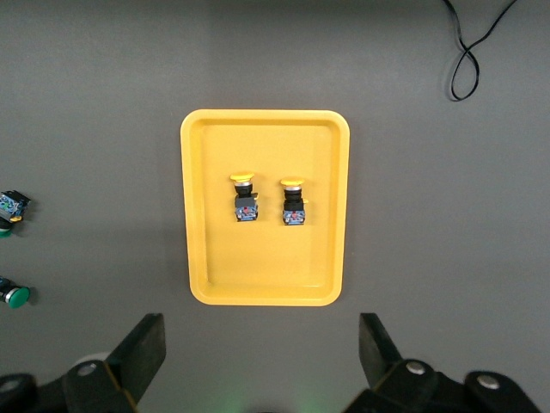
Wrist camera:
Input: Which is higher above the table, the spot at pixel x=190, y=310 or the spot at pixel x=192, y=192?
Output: the spot at pixel x=192, y=192
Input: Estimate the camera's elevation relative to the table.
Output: about 56.1cm
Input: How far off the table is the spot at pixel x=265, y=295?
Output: about 2.1cm
